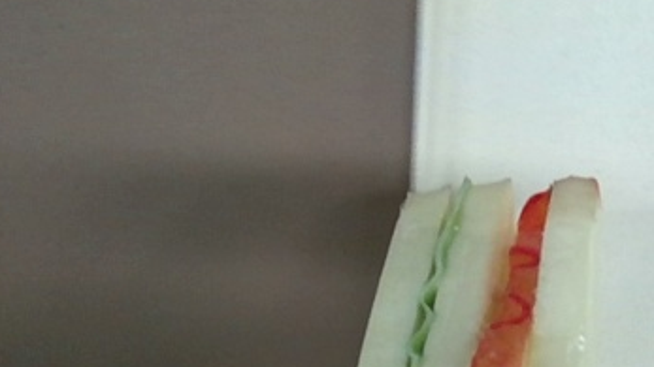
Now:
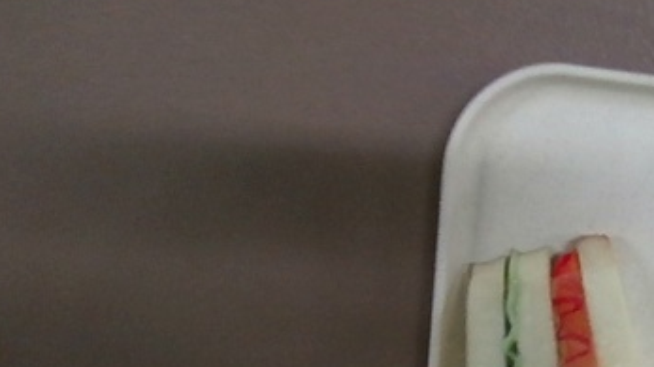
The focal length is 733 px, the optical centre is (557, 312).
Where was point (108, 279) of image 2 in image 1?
[113, 124]
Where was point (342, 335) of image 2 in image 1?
[334, 175]
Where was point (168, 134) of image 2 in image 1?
out of view
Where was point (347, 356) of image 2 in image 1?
[339, 196]
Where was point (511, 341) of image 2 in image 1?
moved
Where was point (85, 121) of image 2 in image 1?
out of view
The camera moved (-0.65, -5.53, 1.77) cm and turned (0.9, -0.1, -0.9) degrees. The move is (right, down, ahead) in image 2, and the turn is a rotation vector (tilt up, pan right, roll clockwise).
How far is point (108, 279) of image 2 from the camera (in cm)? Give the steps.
Match in image 1: (113, 124)
Lens distortion: small
With the camera's turn undone = (113, 124) rotated by (-0.9, 0.1, 0.9) degrees = (119, 130)
Disparity in y = 130 − 279 = -149 px
Pixels from centre = 130 − 312 = -182 px
Depth = (focal length × move down − pixels from centre × move ahead) ÷ disparity = (733 × (-5.53) − (-182) × 1.77) ÷ (-149) = (-4053.49 − (-322.14)) ÷ (-149) = -3731.35 ÷ (-149) = 25.0 cm
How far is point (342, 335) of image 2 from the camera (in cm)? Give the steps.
Match in image 1: (334, 175)
Lens distortion: small
With the camera's turn undone = (334, 175) rotated by (-0.9, 0.1, 0.9) degrees = (338, 183)
Disparity in y = 183 − 335 = -152 px
Pixels from centre = 183 − 312 = -129 px
Depth = (focal length × move down − pixels from centre × move ahead) ÷ disparity = (733 × (-5.53) − (-129) × 1.77) ÷ (-152) = (-4053.49 − (-228.33)) ÷ (-152) = -3825.16 ÷ (-152) = 25.2 cm
